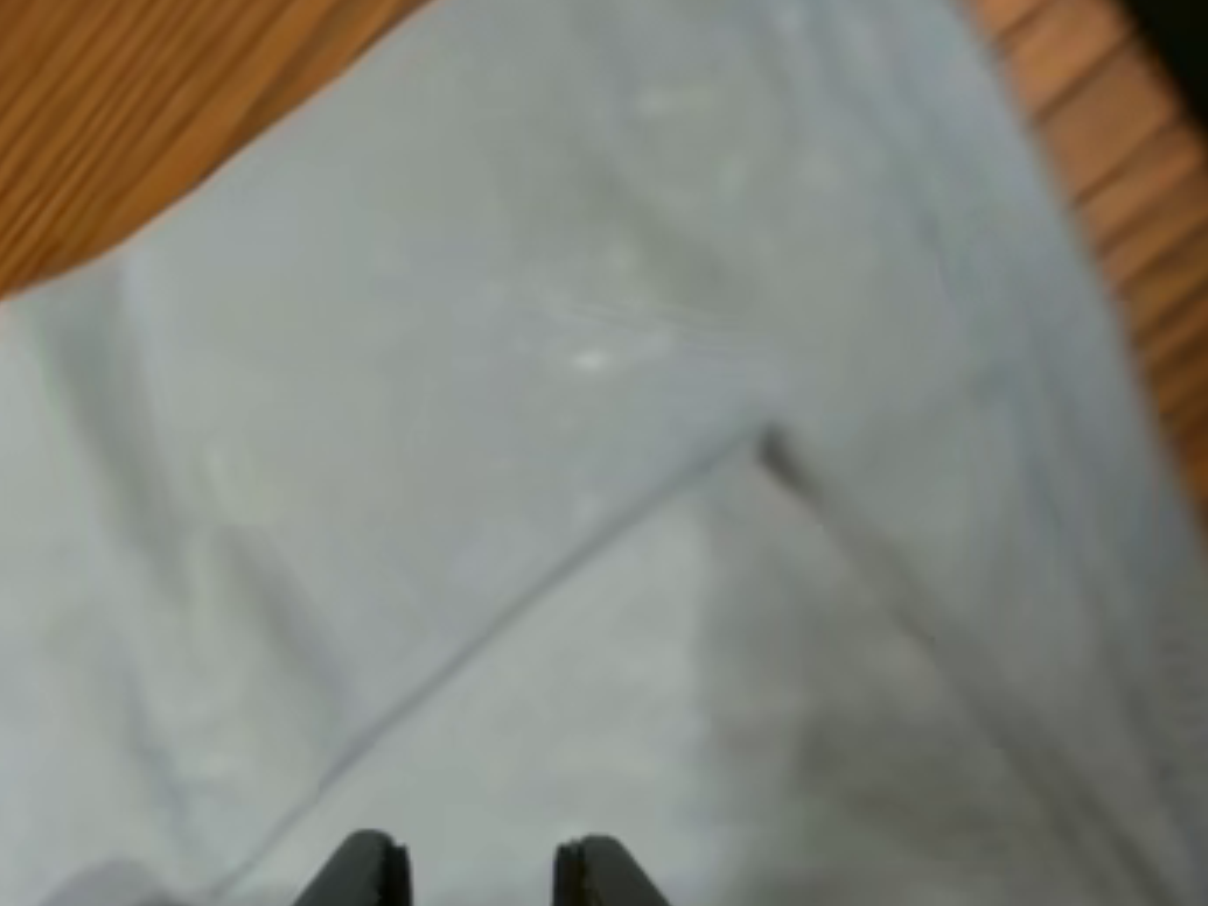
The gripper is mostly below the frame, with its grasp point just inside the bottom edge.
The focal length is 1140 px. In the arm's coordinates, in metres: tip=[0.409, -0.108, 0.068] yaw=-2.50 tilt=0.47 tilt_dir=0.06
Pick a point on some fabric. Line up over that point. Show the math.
Fabric: at (561, 487)
Where the gripper would land: (683, 640)
Error right in the image ≈ -0.019 m
Error up in the image ≈ 0.020 m
Image right, in the arm's axes = (cos(yaw), sin(yaw)) = (cos(-2.50), sin(-2.50)) = (-0.801, -0.598)
Image up, in the arm's axes = (-sin(yaw), cos(yaw)) = (0.598, -0.801)
Move = error right · image right + error up · image up = -0.019 · (-0.801, -0.598) + 0.020 · (0.598, -0.801) = (0.027, -0.005) m
New position = tip + move = (0.409, -0.108) + (0.027, -0.005) = (0.436, -0.113) m
Distance to move = √(0.027² + (-0.005)²) = 0.027 m
Lined up already (within 0.02 m)? 0.027 ≥ 0.02, so no
